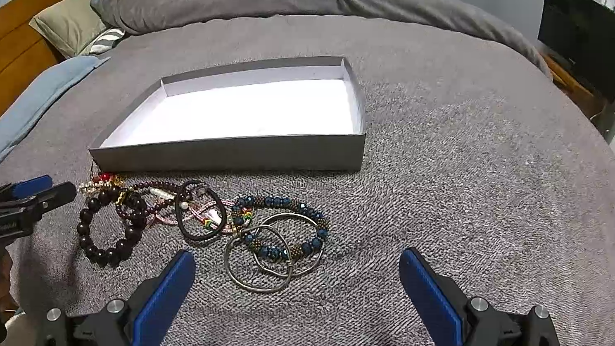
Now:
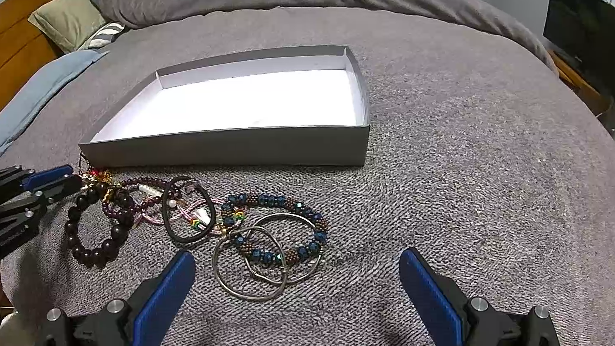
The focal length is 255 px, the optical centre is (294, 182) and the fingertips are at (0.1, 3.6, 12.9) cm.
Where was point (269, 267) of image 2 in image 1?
[275, 262]
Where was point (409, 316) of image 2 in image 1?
[403, 305]
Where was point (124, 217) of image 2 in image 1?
[137, 218]
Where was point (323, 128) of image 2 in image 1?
[322, 136]
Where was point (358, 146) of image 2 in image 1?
[354, 152]
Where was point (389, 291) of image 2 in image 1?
[384, 282]
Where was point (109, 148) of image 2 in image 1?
[118, 153]
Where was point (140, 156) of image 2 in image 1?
[149, 161]
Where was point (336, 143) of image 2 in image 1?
[334, 150]
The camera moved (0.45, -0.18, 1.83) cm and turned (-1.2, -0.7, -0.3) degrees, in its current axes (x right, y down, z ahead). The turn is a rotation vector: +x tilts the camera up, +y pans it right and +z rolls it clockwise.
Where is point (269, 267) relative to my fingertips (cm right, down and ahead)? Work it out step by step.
Same point in image 1: (275, 262)
Lens distortion: too large to triangulate
Estimated depth ≈ 15.1 cm
Right of the camera ≈ -1.6 cm
Down from the camera ≈ 5.2 cm
From the fingertips = (right, down, depth) − fingertips = (-1.6, 5.2, 15.1) − (0.1, 3.6, 12.9) = (-1.7, 1.6, 2.2) cm
Is that point where the fingertips would close? no
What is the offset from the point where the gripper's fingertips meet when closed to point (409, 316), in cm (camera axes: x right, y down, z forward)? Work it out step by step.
Same point in image 1: (403, 305)
Lens distortion: too large to triangulate
Estimated depth ≈ 12.5 cm
Right of the camera ≈ 6.8 cm
Down from the camera ≈ 8.0 cm
From the fingertips = (right, down, depth) − fingertips = (6.8, 8.0, 12.5) − (0.1, 3.6, 12.9) = (6.7, 4.4, -0.4) cm
Is that point where the fingertips would close? no
